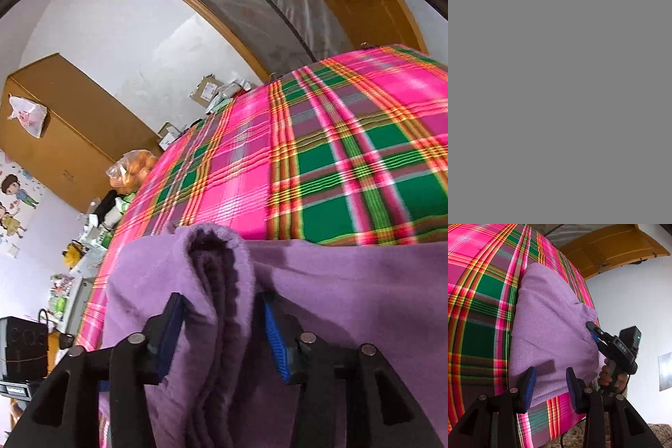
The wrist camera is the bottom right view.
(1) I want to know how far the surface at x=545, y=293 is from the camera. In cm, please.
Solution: The depth is 15.5 cm.
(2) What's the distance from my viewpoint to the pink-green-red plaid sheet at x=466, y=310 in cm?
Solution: 7.6 cm.
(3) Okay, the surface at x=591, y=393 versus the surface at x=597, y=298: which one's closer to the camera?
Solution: Should be the surface at x=591, y=393.
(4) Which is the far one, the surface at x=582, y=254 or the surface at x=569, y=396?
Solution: The surface at x=582, y=254 is further away.
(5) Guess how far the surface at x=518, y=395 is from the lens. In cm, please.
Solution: I'd estimate 6.9 cm.
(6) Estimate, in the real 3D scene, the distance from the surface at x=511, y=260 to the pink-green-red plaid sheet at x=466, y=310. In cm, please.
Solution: Approximately 13.6 cm.
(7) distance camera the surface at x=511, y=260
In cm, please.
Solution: About 14.8 cm from the camera.
